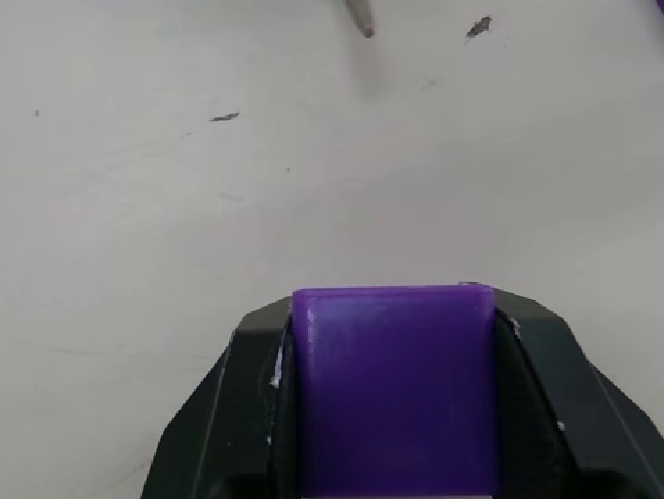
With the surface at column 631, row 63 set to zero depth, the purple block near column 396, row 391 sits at -1.9in.
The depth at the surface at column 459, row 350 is 3.0in.
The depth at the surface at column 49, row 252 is 4.3in.
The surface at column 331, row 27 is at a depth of 5.0in.
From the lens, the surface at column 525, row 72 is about 4.8in away.
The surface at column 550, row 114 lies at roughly 4.7in from the camera.
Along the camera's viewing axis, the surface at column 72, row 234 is 4.4in out.
